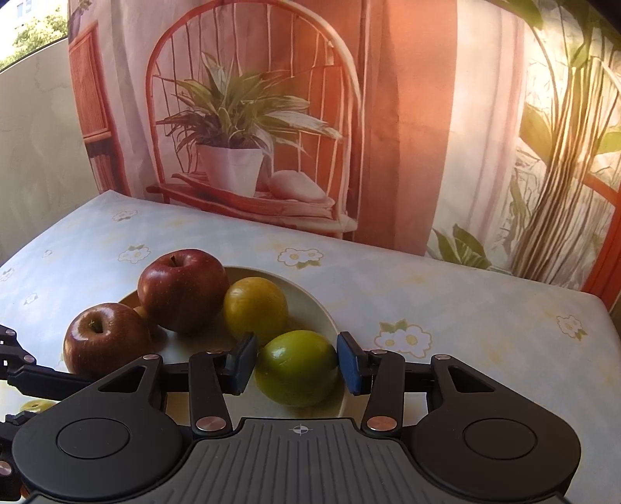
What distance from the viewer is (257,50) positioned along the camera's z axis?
1.021 ft

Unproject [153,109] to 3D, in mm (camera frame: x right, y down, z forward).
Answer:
(-272, -310, 448)

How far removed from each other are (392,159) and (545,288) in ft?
0.842

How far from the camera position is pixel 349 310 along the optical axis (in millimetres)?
242

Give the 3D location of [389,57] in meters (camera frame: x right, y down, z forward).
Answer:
(0.111, -0.253, 0.264)

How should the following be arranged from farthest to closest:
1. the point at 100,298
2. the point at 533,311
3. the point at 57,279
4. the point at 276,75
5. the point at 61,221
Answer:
the point at 61,221 > the point at 276,75 > the point at 57,279 > the point at 100,298 > the point at 533,311

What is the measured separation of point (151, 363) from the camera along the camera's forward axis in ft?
0.265

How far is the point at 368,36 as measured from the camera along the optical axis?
0.835ft

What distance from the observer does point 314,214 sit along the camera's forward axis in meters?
0.442

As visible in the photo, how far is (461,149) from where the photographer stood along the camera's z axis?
30.2 cm

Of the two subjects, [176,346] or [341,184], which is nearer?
[176,346]

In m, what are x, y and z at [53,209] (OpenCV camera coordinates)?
(-0.895, -0.227, 0.779)

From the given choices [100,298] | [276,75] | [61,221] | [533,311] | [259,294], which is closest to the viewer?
[259,294]

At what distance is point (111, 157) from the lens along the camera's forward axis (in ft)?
1.881

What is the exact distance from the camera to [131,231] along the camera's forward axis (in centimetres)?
36.7

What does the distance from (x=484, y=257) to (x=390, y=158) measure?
20.5 cm

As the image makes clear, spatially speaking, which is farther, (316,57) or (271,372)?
(316,57)

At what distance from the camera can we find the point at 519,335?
201mm

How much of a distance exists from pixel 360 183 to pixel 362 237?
0.296 feet

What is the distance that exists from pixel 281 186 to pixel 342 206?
0.098 metres

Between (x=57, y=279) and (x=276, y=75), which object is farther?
(x=276, y=75)

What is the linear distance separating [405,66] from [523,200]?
230mm

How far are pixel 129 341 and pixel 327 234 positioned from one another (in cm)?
35.0
